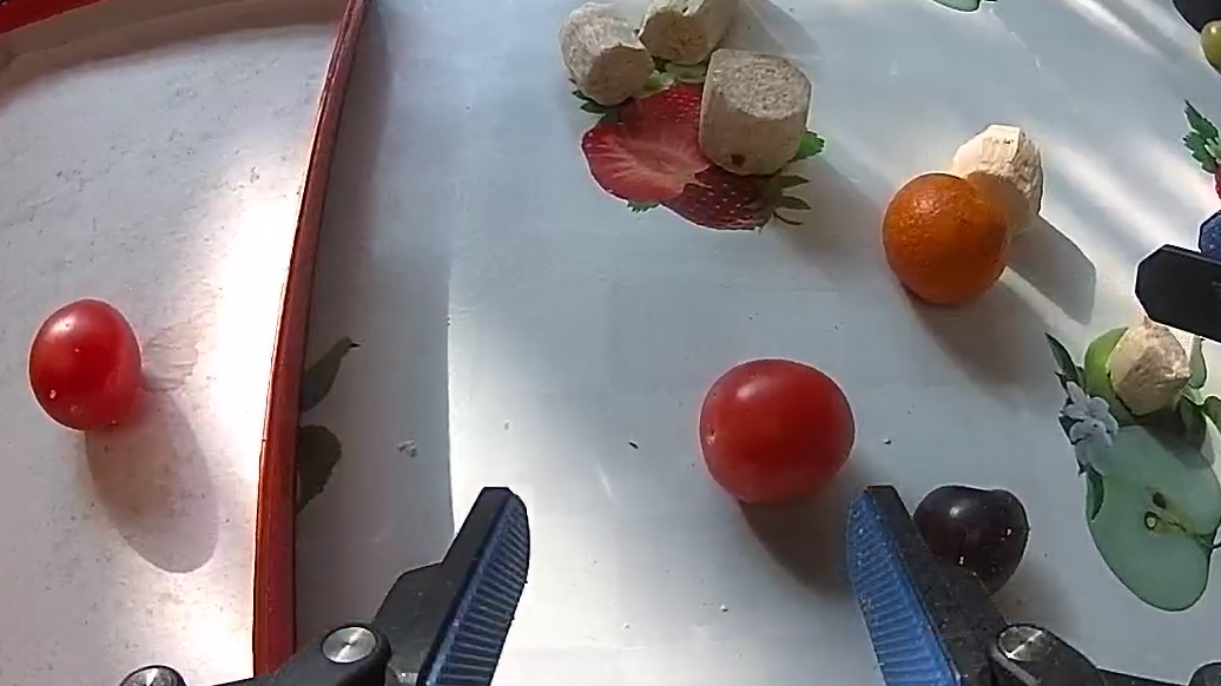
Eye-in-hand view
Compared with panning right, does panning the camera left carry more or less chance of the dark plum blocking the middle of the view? less
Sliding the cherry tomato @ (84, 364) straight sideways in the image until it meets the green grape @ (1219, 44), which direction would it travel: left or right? right
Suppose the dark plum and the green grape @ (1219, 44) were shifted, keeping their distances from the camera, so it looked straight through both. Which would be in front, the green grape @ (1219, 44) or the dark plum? the dark plum
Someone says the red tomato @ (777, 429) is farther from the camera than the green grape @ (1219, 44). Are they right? no
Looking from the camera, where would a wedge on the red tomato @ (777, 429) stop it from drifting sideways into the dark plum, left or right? right
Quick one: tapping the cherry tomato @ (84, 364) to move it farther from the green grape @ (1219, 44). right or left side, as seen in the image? right
